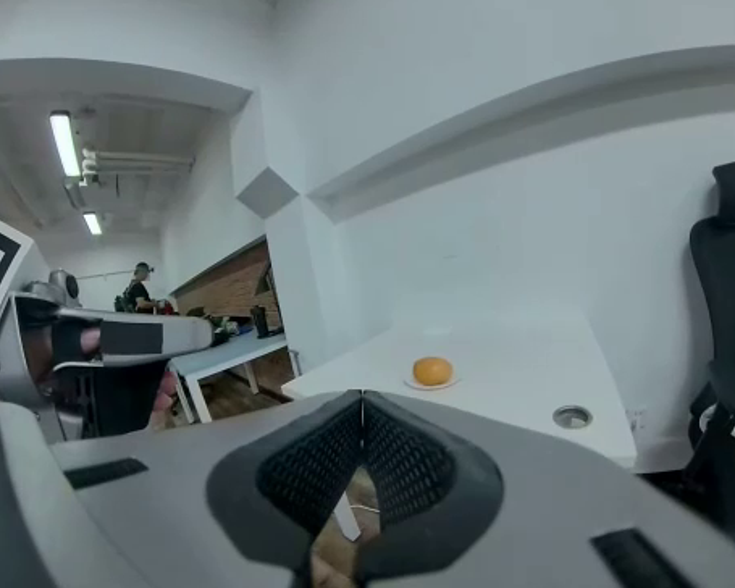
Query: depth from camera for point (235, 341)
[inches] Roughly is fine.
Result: About 62 in.
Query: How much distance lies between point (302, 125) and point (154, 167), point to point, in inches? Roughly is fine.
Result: About 104 in.
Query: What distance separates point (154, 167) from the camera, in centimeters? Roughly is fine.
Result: About 217 cm.
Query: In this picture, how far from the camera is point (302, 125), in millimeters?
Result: About 1018 mm.
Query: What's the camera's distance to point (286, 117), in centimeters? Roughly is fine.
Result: About 103 cm.
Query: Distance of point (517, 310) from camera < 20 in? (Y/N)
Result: N.
